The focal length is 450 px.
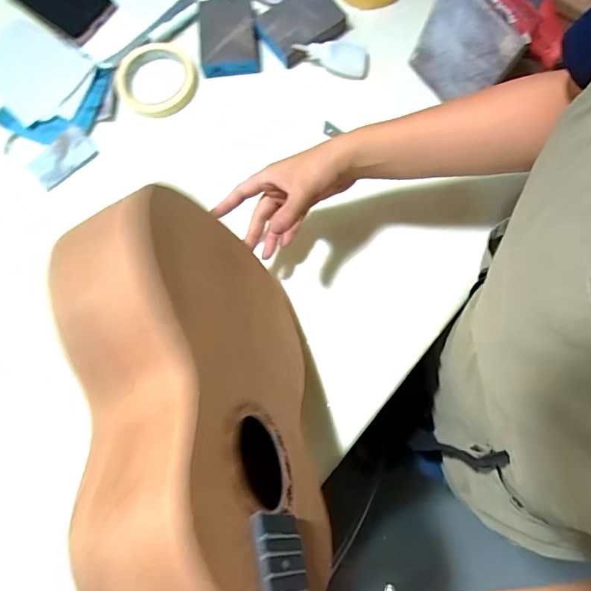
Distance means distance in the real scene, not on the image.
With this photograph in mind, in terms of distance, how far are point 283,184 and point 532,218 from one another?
225 mm

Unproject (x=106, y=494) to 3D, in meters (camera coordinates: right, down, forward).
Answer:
(-0.098, 0.103, 0.242)

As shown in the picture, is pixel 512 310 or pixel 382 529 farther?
pixel 382 529

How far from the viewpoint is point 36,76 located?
57.9cm

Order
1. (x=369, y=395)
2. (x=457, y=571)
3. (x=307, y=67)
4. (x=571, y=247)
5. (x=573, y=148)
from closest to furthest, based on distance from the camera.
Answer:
(x=571, y=247) → (x=573, y=148) → (x=369, y=395) → (x=307, y=67) → (x=457, y=571)

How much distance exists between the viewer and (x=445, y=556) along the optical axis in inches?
43.81

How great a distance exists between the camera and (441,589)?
1078 millimetres

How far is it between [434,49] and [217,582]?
53.9 cm

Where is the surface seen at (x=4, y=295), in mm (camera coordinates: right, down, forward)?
(-360, -2, 574)

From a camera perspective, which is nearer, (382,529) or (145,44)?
(145,44)

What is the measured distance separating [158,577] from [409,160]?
35.4 cm

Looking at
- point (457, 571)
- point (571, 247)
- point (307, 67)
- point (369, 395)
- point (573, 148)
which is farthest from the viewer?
point (457, 571)

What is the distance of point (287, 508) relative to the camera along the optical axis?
0.311 meters

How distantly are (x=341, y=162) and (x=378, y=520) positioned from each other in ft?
3.446

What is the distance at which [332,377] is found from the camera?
50.8 cm

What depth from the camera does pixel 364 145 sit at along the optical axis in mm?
400

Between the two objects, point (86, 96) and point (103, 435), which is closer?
point (103, 435)

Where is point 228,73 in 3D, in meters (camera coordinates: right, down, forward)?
(-0.085, -0.285, 0.563)

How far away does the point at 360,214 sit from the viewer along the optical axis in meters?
0.532

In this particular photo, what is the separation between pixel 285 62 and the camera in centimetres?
55.4

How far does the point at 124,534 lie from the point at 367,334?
1.122 ft

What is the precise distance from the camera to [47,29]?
1.921 feet

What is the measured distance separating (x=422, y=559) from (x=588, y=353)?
1.125m
